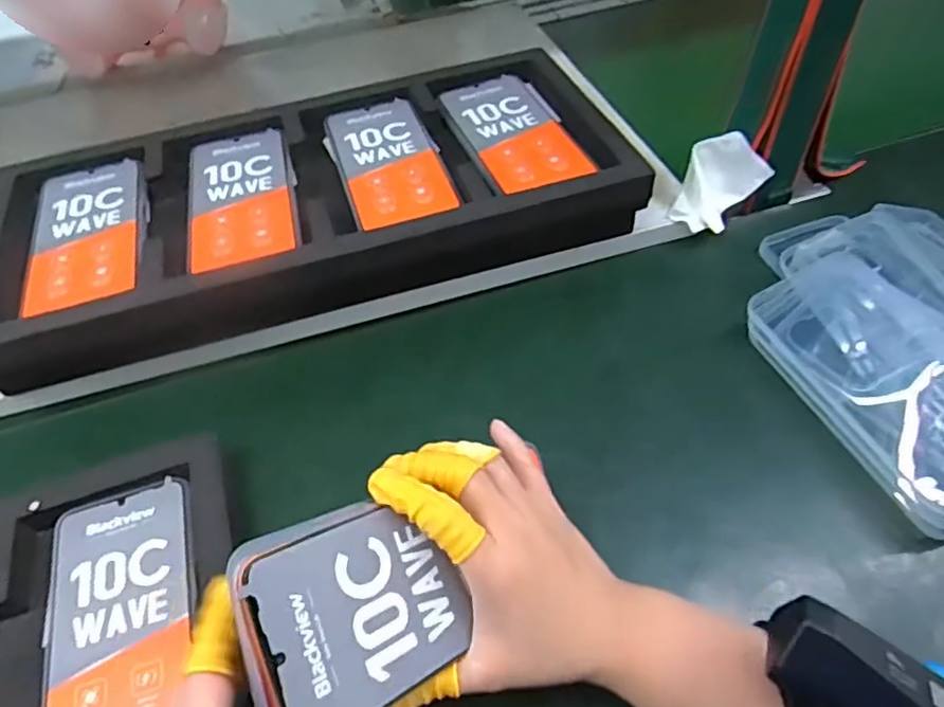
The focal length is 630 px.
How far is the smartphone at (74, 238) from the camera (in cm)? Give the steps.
Edge pixels: (136, 161), (20, 316)
Real span across the line of sight ≈ 14.6 cm
Apparent span = √((136 − 20)² + (316 − 161)²) = 194 px
Distance = focal length × real span / apparent span = 630 × 14.6 / 194 = 47.4 cm
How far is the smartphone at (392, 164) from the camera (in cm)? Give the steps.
Edge pixels: (365, 108), (412, 220)
Real span across the line of sight ≈ 9.8 cm
Apparent span = √((412 − 365)² + (220 − 108)²) = 121 px
Distance = focal length × real span / apparent span = 630 × 9.8 / 121 = 51.0 cm
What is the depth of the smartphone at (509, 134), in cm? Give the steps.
Edge pixels: (438, 98), (598, 169)
Real span across the line of sight ≈ 14.4 cm
Apparent span = √((598 − 438)² + (169 − 98)²) = 175 px
Distance = focal length × real span / apparent span = 630 × 14.4 / 175 = 51.8 cm
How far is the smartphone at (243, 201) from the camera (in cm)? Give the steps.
Edge pixels: (242, 136), (242, 263)
Real span across the line of sight ≈ 9.9 cm
Apparent span = 263 − 136 = 127 px
Distance = focal length × real span / apparent span = 630 × 9.9 / 127 = 49.1 cm
